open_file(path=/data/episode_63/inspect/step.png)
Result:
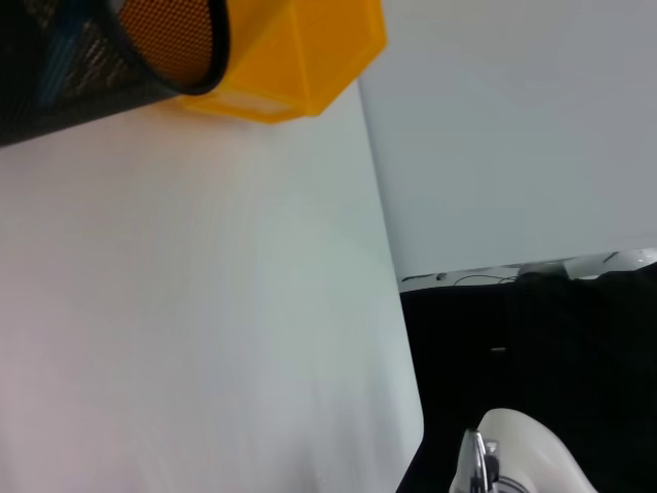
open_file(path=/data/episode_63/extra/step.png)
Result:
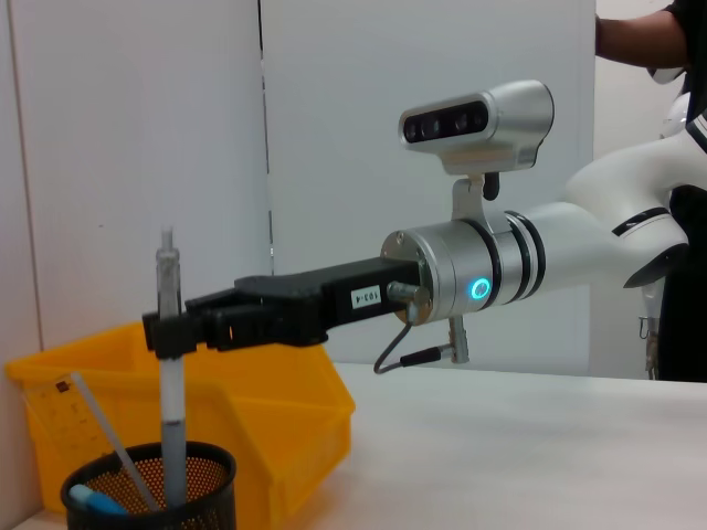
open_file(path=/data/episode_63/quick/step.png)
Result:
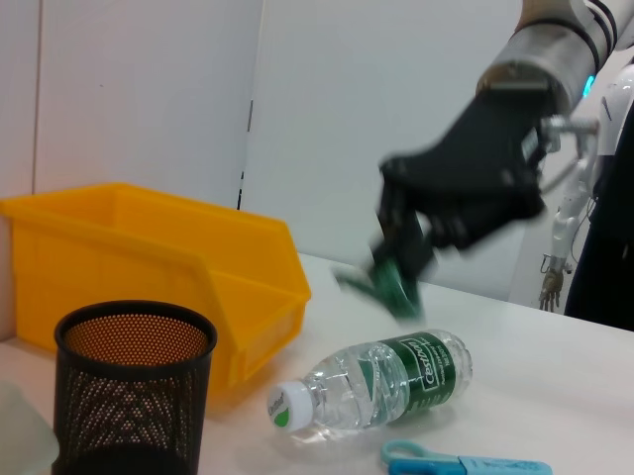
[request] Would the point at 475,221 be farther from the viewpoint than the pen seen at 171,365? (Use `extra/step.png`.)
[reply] yes
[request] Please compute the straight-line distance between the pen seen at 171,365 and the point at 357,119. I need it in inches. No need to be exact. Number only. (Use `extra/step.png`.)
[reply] 22
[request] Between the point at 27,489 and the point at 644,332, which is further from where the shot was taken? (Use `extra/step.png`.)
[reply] point at 644,332
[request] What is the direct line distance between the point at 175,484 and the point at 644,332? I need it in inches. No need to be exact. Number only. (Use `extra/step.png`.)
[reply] 91
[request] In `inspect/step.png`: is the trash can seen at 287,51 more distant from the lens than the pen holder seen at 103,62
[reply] yes
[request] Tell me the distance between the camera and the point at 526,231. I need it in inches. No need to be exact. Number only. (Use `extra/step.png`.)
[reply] 17
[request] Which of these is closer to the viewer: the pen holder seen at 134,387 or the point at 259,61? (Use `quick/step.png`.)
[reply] pen holder seen at 134,387
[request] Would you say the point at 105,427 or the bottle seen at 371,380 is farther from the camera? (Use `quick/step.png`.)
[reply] bottle seen at 371,380
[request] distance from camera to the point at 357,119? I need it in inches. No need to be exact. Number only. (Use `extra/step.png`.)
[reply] 33
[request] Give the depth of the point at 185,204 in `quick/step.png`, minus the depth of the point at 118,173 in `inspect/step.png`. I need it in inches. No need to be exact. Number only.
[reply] 9
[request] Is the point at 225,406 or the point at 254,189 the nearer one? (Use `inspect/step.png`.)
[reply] point at 225,406
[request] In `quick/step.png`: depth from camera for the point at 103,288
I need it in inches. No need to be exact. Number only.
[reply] 18
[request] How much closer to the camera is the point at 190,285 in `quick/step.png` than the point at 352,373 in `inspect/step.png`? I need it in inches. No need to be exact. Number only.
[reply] 7
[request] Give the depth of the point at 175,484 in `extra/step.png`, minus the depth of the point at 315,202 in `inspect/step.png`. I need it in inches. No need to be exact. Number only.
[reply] -9
